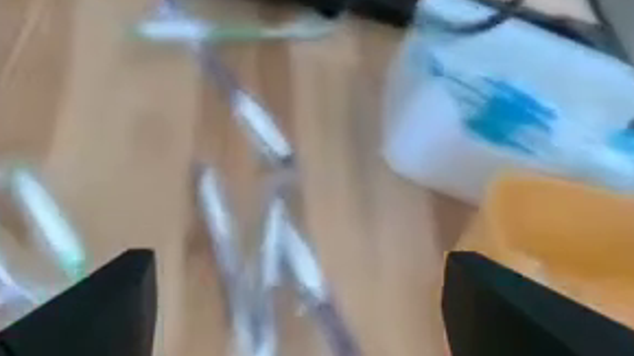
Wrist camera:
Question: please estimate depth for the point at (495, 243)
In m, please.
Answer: ~0.408 metres.

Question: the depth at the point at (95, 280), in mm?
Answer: ~91 millimetres.

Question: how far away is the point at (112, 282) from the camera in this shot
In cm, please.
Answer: ~9.0 centimetres.

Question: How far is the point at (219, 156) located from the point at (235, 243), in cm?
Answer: ~7.4 centimetres.

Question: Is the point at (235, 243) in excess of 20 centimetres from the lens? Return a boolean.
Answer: True

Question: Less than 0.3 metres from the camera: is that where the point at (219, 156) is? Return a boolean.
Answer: False

